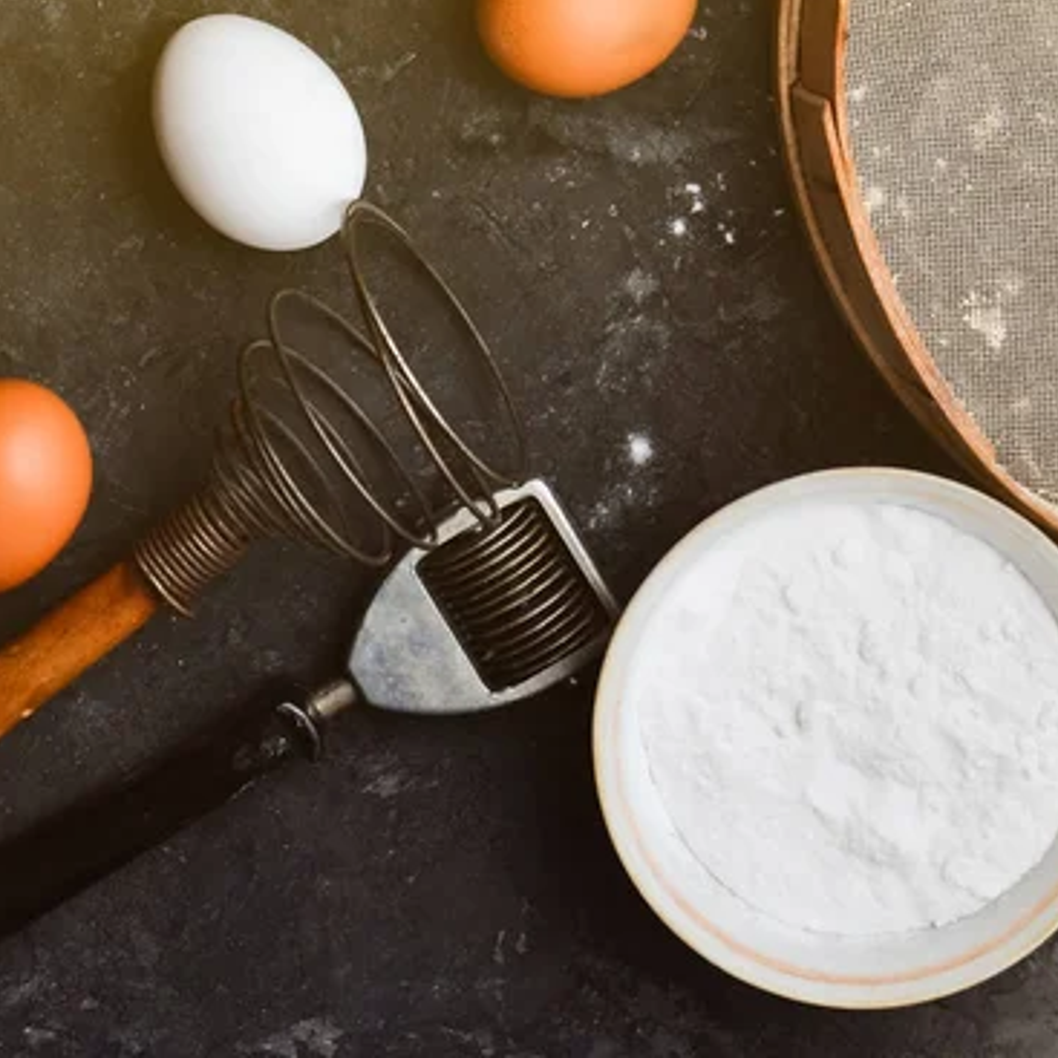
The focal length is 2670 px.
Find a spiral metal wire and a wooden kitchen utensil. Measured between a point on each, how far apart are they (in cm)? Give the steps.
Spiral metal wire: pixel (335, 436), depth ≈ 62.1 cm
Wooden kitchen utensil: pixel (240, 505), depth ≈ 61.4 cm
Gap in the image plane ≈ 2.7 cm
Depth gap = 62.1 - 61.4 = 0.7 cm
Distance = √(gap in the image plane² + depth gap²) = √(2.7² + 0.7²) = 2.8 cm
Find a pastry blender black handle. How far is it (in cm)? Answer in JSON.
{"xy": [64, 854], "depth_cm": 62.9}
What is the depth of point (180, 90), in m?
0.607
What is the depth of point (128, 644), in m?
0.645
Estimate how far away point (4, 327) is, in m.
0.641
